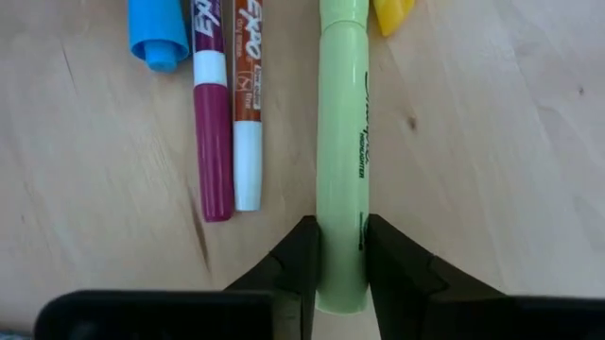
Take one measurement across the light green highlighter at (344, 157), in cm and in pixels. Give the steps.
True size ~ 1.6 cm
Edges: (318, 157), (368, 157)
Size in pixels = 368 - 318 = 50 px
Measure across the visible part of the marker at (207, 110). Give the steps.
True size ~ 1.2 cm
Edges: (194, 111), (229, 109)
Size in pixels = sqrt((229 - 194)**2 + (111 - 109)**2) = 35 px
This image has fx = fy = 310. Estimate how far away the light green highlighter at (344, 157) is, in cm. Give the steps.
Distance from the camera = focal length * true size / size in pixels = 310 * 1.6 / 50 = 9.9 cm
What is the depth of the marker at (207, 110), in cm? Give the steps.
Distance from the camera = focal length * true size / size in pixels = 310 * 1.2 / 35 = 10.6 cm
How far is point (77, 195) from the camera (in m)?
0.110
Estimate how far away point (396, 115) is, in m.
0.119
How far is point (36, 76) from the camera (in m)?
0.111
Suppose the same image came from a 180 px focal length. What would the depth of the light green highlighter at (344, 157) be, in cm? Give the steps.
Distance from the camera = focal length * true size / size in pixels = 180 * 1.6 / 50 = 5.8 cm
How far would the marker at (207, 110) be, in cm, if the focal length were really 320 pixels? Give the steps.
Distance from the camera = focal length * true size / size in pixels = 320 * 1.2 / 35 = 11.0 cm
